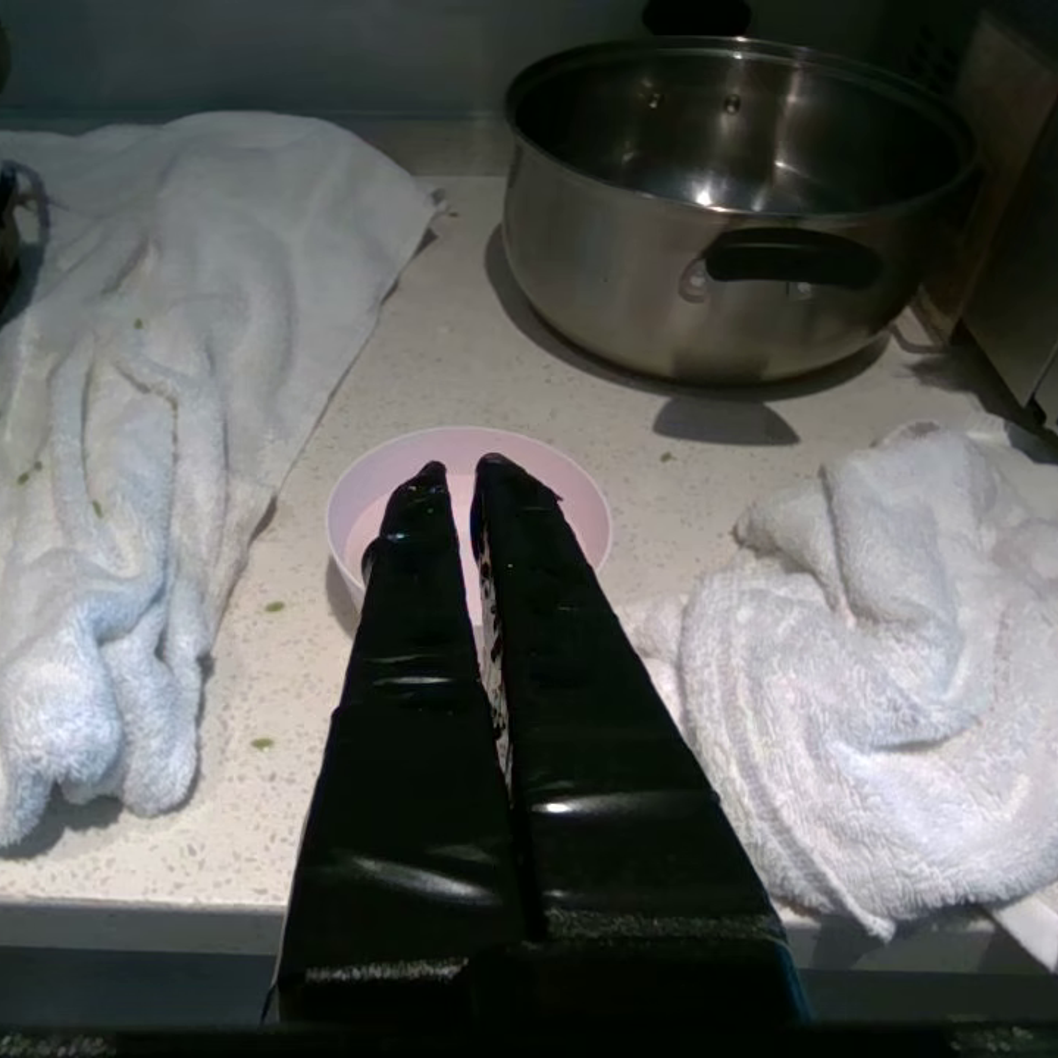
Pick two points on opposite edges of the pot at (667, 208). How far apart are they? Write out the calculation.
Physical size ≈ 22.8 cm
Opposite edges: (505, 203), (957, 219)
Apparent size = √((957 - 505)² + (219 - 203)²) = 452 px
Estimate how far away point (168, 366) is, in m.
0.489
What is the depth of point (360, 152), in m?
0.651
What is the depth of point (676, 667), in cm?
36.7
